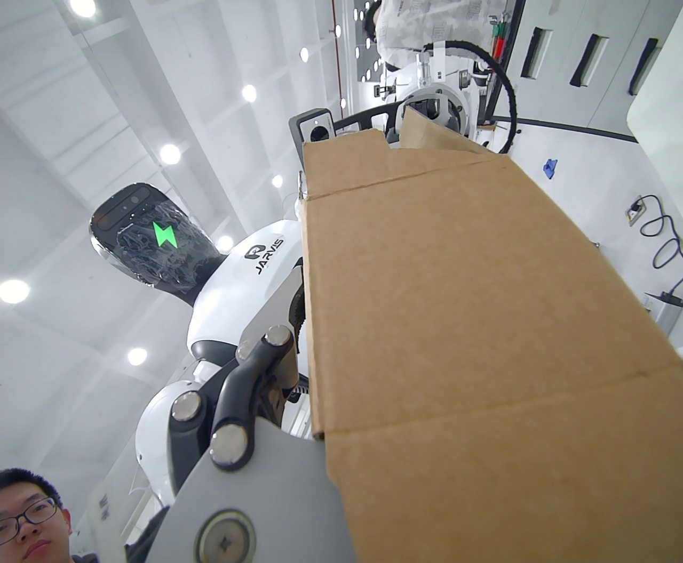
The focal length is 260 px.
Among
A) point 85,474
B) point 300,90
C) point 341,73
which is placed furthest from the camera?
point 341,73

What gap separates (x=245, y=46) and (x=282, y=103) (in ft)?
3.598

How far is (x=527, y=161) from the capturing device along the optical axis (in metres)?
2.989

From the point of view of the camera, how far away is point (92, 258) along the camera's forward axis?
11.508 feet

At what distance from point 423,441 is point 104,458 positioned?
6.247 metres

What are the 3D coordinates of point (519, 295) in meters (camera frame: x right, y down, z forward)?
(0.051, 0.006, 0.067)

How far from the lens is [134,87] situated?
342.3cm

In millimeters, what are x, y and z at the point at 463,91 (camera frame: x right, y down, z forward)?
(152, -206, 276)

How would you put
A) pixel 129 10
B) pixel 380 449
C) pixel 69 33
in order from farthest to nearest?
pixel 129 10, pixel 69 33, pixel 380 449

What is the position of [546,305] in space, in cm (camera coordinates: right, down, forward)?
(5.7, 0.8, 6.4)

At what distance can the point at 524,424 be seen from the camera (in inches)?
1.96

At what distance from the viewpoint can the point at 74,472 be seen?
12.155ft

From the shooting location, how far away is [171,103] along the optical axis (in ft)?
11.964

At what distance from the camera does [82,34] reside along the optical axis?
9.194 ft

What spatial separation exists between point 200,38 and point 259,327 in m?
5.449

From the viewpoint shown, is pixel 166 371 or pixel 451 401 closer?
pixel 451 401

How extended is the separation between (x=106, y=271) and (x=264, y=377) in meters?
4.842

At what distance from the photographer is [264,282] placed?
36.6 centimetres

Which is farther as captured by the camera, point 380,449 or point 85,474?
point 85,474

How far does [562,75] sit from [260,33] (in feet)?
18.554

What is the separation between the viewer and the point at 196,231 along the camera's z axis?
513mm

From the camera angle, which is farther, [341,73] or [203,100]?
[341,73]

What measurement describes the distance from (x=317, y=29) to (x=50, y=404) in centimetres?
853.9
